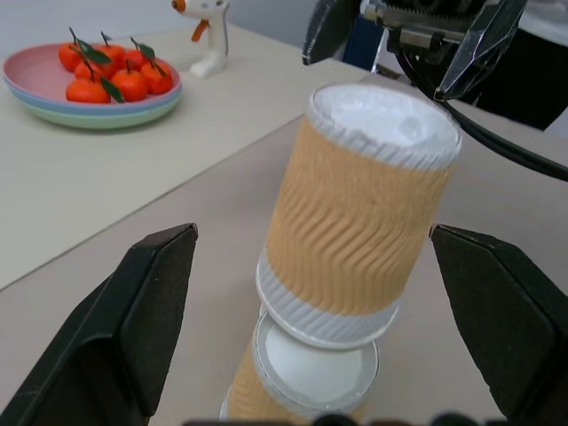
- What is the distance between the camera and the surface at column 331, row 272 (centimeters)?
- ~11.4 centimeters.
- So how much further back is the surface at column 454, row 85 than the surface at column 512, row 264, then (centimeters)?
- ~5.2 centimeters.
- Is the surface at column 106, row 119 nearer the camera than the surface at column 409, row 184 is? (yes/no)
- No.
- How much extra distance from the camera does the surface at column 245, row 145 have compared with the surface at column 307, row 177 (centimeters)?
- ~31.7 centimeters.
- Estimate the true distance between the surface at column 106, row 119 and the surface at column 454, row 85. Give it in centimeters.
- ~36.4 centimeters.
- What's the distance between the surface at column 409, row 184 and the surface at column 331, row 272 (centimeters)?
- ~3.7 centimeters.
